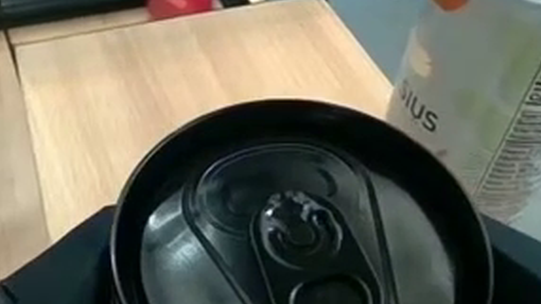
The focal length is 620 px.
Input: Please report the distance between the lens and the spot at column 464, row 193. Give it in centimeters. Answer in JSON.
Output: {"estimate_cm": 9.4}
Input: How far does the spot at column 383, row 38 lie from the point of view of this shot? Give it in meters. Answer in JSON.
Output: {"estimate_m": 2.054}
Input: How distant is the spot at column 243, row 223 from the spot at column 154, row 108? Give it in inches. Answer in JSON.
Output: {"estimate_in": 9.5}
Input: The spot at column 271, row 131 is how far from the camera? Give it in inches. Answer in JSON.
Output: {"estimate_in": 4.0}
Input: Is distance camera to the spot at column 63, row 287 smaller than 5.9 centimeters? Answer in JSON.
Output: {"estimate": false}
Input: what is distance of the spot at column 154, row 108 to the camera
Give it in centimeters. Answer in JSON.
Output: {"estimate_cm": 32.1}
